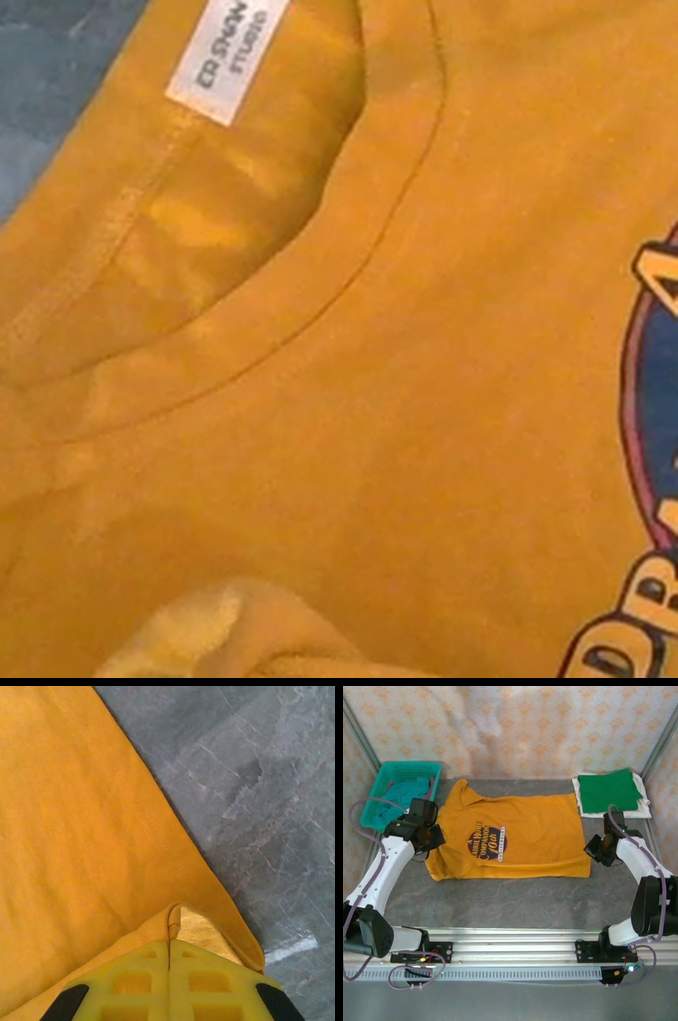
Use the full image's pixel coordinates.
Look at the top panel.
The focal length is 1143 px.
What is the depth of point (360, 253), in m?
0.265
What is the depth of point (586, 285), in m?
0.273
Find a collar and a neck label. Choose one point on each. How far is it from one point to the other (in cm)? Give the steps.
Collar: pixel (337, 242), depth ≈ 26.4 cm
Neck label: pixel (233, 30), depth ≈ 26.8 cm
Offset in the image plane ≈ 5.6 cm
Depth offset = 26.8 − 26.4 = 0.4 cm
Distance = √(offset in the image plane² + depth offset²) = √(5.6² + 0.4²) = 5.6 cm
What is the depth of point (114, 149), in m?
0.265
